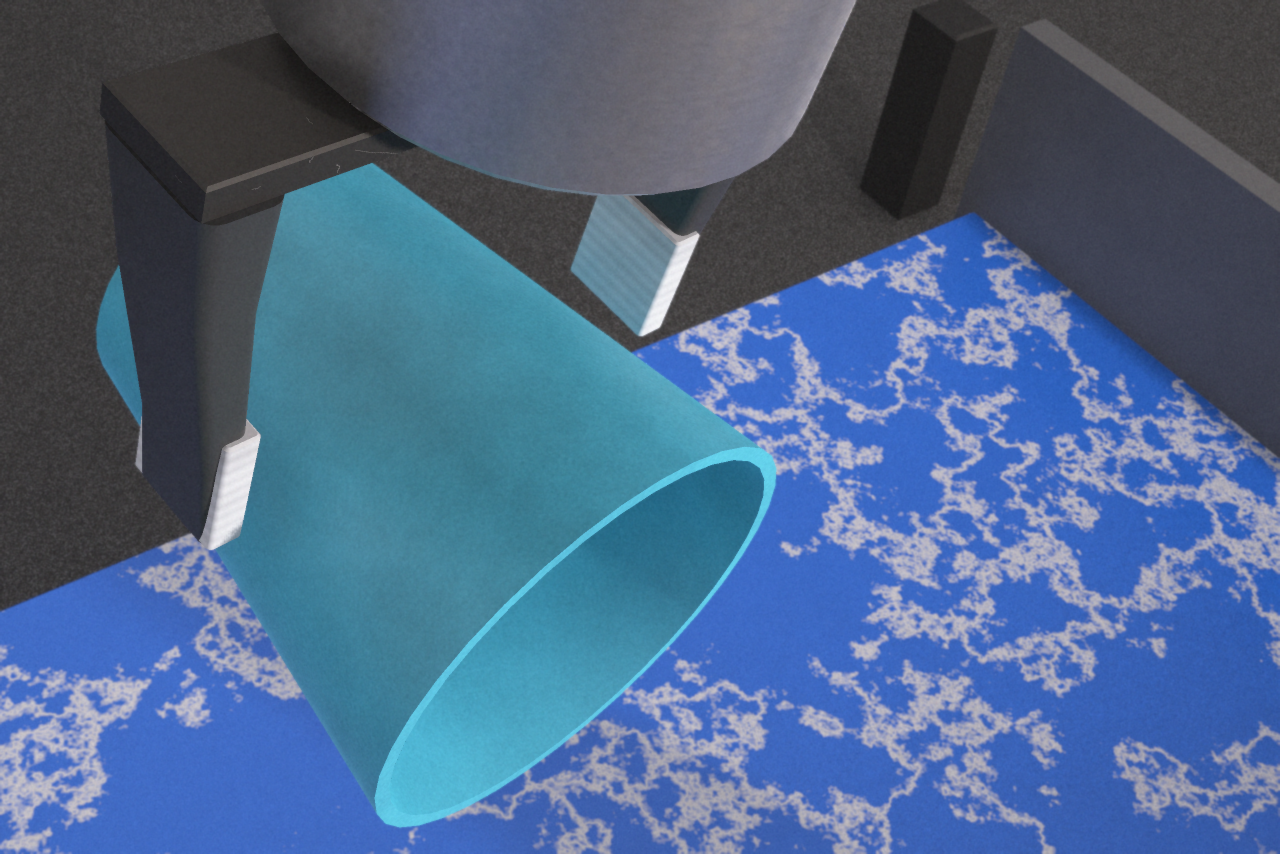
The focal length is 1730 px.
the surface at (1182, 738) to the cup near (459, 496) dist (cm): 58
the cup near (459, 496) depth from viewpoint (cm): 27
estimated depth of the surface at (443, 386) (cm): 28
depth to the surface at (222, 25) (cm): 212
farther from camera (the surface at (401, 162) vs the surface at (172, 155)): surface at (401, 162)
